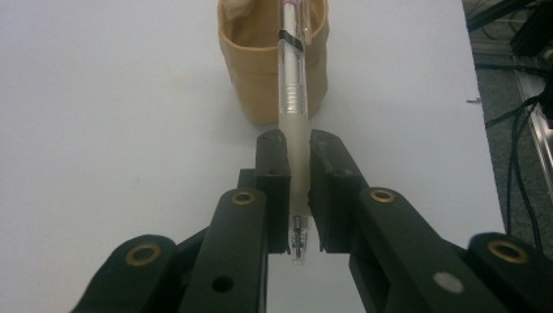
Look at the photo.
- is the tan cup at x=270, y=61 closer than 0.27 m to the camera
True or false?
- True
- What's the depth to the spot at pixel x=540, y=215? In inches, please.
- The depth is 33.9 in.
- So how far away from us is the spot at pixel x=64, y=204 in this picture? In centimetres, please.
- Approximately 19.9 cm.
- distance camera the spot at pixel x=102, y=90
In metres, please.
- About 0.249 m from the camera.
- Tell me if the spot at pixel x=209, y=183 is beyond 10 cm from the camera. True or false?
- True
